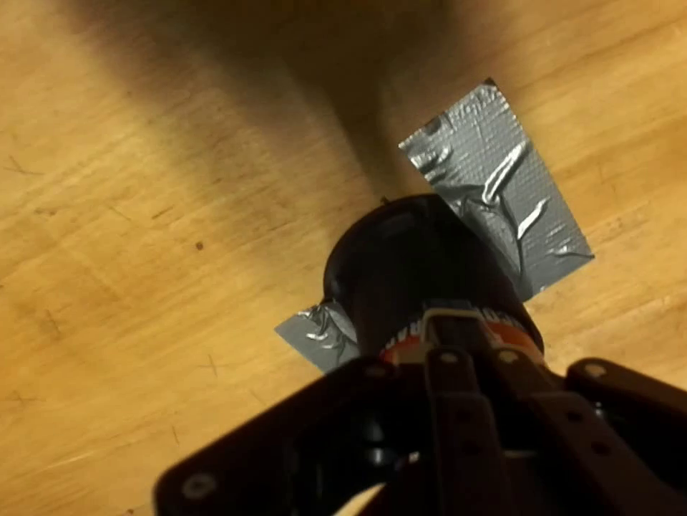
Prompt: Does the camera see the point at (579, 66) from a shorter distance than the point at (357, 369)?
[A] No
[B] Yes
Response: A

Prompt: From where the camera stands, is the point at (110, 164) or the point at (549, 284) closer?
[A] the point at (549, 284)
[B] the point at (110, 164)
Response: B

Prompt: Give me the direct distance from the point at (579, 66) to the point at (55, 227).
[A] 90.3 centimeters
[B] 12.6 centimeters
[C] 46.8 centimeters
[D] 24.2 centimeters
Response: D

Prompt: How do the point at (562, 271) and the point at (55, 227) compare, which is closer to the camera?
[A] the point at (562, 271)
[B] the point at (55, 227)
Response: B

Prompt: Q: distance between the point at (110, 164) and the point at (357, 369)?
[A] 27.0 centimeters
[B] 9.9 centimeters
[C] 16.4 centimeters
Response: C

